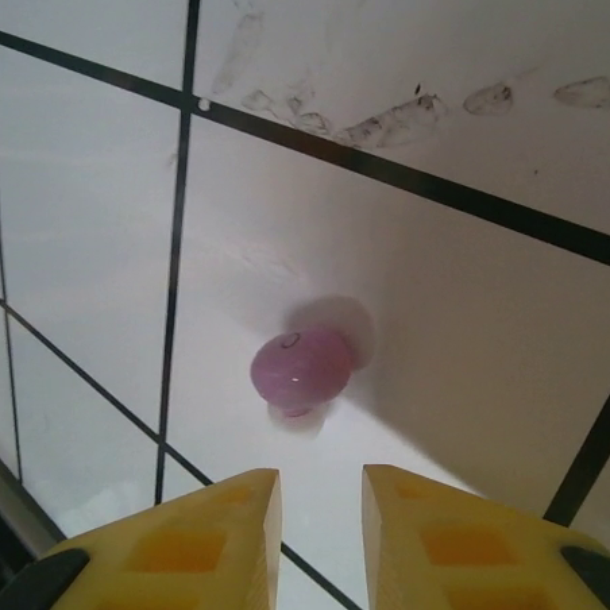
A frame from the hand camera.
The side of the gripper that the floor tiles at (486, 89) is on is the right.
